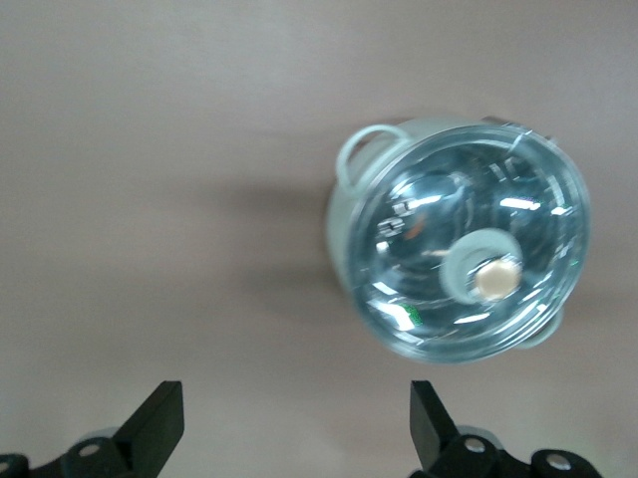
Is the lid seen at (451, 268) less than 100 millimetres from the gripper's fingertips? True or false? false
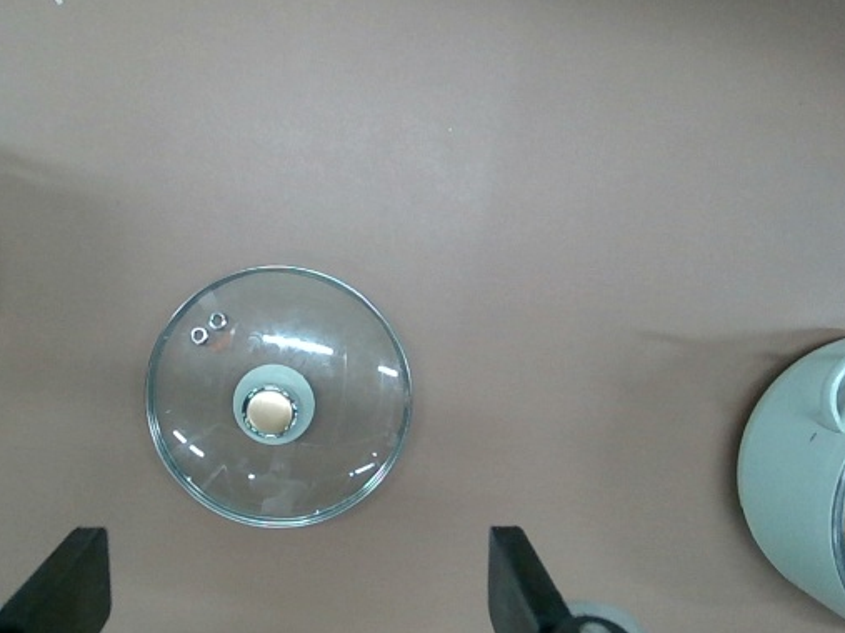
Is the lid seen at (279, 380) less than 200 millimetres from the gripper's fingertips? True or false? false
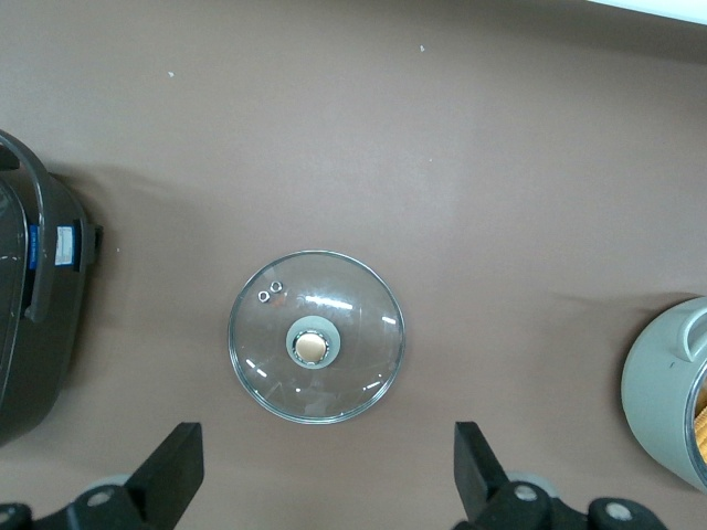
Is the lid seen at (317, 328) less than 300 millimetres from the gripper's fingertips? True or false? false
